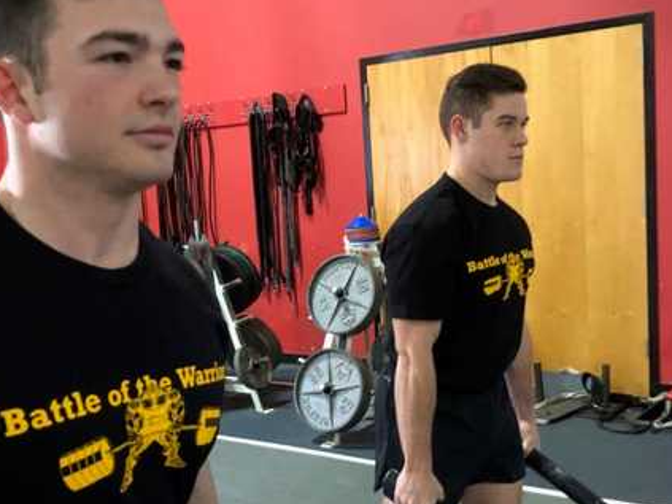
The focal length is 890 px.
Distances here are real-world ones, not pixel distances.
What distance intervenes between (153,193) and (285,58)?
68.2 inches

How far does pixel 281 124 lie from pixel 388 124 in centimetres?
86

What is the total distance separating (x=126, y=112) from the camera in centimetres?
106

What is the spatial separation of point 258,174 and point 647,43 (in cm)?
296

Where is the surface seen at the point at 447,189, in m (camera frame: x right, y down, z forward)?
(0.27, -0.15, 2.21)

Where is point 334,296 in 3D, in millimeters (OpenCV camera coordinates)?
(-11, 267, 5335)

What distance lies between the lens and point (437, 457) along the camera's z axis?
217cm

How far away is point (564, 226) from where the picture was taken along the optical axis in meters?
5.61

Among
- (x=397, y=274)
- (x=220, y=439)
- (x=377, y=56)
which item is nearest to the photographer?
(x=397, y=274)

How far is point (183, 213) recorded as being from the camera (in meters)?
7.39

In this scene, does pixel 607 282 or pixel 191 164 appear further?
pixel 191 164

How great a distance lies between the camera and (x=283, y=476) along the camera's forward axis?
449cm

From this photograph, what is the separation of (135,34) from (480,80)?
52.9 inches

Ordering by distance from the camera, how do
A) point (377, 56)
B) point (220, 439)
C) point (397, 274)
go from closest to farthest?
1. point (397, 274)
2. point (220, 439)
3. point (377, 56)

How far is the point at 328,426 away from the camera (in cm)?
500

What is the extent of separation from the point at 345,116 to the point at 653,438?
3.09 meters

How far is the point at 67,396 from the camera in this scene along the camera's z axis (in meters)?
1.04

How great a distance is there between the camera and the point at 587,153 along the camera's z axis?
17.9ft

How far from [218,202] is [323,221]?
3.29ft

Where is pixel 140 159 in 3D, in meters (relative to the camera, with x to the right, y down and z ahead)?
(-0.24, -0.11, 1.08)

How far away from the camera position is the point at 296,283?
6.96m

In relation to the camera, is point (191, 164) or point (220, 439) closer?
point (220, 439)

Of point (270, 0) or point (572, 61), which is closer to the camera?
point (572, 61)
